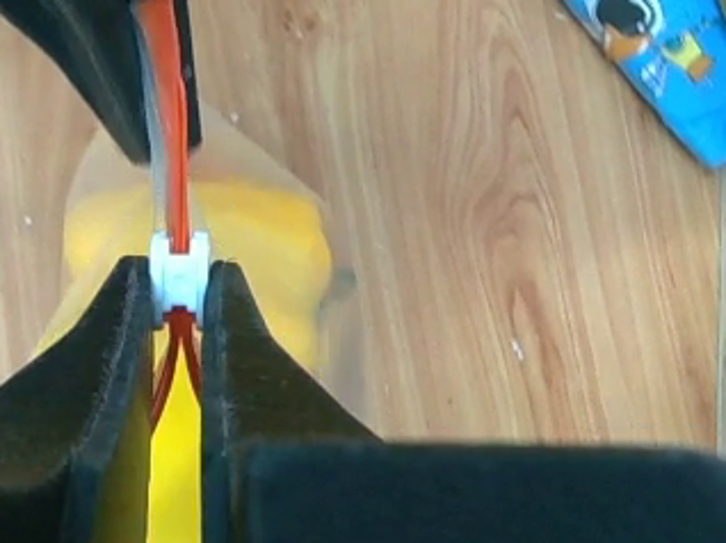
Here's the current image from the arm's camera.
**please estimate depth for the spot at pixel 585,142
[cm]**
45.0 cm, roughly.

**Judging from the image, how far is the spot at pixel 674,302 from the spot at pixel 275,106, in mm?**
Looks like 217 mm.

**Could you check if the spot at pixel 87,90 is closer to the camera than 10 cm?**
no

